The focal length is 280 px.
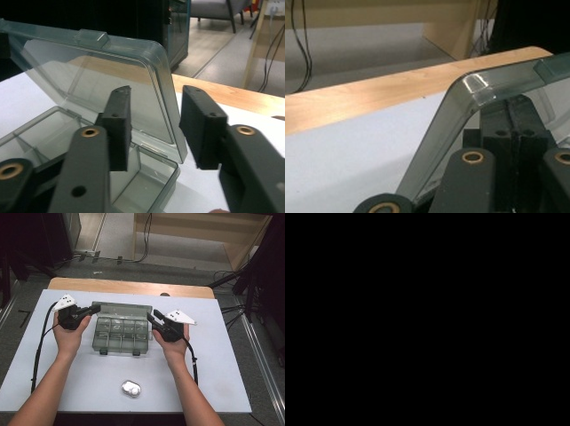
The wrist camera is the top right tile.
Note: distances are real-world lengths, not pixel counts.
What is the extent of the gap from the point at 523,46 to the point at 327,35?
1.483m

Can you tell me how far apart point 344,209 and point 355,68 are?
166.7cm

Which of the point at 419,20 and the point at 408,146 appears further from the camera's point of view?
the point at 419,20

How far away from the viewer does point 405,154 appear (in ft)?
0.927

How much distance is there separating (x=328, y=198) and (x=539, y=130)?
205 millimetres

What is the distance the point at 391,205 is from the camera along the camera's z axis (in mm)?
64

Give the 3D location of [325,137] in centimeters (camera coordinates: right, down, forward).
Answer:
(-10.0, 3.1, 29.4)

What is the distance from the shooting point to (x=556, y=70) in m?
0.100

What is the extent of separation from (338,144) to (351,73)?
1544mm

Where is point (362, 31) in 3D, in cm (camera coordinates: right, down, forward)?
(-50.3, -59.7, 230.9)

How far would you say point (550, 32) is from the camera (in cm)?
114.1

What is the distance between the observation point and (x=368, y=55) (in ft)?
6.490

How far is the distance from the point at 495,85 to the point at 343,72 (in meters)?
1.772

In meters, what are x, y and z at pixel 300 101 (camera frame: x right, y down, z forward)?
(-0.155, -0.006, 0.373)

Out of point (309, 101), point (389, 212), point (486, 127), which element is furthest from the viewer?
point (309, 101)

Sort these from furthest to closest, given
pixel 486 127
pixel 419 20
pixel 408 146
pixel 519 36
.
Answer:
pixel 419 20
pixel 519 36
pixel 408 146
pixel 486 127

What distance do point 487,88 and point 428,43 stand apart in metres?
2.223

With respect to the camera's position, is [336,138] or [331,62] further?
[331,62]

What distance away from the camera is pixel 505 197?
79 mm

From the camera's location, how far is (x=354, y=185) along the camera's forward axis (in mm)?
248

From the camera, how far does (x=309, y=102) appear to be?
37.2 cm

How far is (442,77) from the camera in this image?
1.526ft

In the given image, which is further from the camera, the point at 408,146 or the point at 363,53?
the point at 363,53
